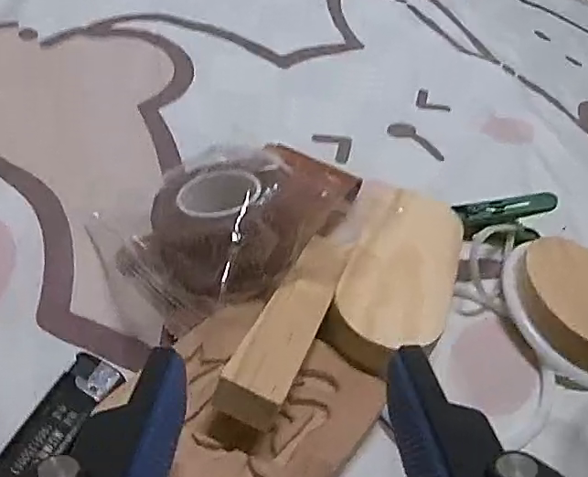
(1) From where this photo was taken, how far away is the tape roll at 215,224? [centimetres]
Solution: 18.0 centimetres
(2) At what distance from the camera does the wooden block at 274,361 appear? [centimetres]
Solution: 14.8 centimetres
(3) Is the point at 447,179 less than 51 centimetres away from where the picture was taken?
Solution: yes
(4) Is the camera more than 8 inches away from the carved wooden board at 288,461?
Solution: no
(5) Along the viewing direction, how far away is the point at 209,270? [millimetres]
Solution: 183 millimetres
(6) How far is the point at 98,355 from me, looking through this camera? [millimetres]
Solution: 172 millimetres
